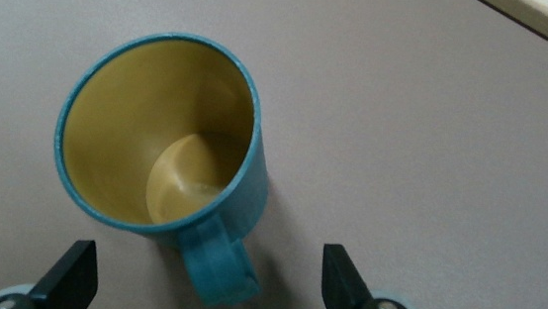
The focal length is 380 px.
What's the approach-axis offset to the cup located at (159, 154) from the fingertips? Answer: 0.079 m
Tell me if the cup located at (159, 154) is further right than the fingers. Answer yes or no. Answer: no
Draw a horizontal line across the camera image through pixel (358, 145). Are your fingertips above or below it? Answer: below
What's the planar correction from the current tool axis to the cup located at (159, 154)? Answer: 0.037 m left, 0.034 m up
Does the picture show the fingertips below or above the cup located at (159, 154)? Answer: below
